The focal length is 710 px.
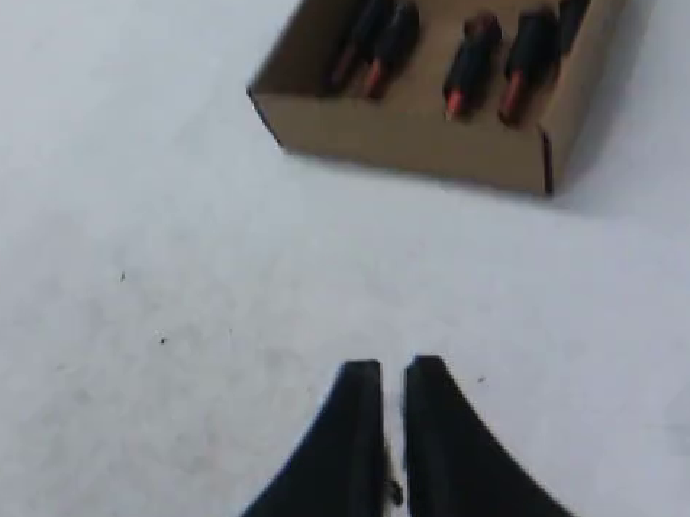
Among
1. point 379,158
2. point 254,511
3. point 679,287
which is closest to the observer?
point 254,511

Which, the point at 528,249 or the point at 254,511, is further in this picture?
the point at 528,249

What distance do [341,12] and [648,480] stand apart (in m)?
0.267

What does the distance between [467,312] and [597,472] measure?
0.245 feet

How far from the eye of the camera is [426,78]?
0.346m

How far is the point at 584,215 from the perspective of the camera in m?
0.285

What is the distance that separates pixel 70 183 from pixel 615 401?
28.4 cm

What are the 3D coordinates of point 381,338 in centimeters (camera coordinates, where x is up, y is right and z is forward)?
(-3.2, 1.5, 28.7)

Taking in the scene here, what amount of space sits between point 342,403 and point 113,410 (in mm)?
225

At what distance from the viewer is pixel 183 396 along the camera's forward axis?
30.1cm

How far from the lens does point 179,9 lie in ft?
1.392

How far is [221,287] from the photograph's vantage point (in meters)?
0.321

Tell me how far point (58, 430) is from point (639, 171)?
26.4 cm

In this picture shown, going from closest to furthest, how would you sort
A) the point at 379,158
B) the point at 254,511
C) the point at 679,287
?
the point at 254,511, the point at 679,287, the point at 379,158

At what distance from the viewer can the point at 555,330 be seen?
0.875ft

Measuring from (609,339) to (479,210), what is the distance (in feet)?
0.251

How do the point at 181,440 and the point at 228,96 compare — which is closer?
the point at 181,440

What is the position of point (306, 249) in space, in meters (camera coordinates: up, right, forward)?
(0.004, -0.017, 0.317)

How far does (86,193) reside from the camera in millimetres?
371

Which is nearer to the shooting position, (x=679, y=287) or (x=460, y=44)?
(x=679, y=287)

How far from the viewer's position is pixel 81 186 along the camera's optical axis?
37.5 cm

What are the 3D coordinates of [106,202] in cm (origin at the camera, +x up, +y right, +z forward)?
(2.9, -11.9, 36.4)

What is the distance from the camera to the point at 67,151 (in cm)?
39.0
